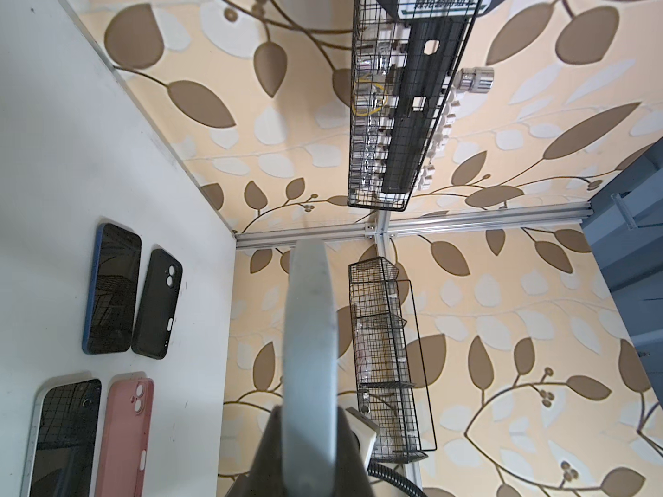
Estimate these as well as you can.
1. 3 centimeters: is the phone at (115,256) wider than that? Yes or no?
Yes
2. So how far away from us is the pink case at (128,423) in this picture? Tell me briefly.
Around 40.1 centimeters.
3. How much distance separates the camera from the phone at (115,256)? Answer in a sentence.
It's roughly 39.7 centimeters from the lens.
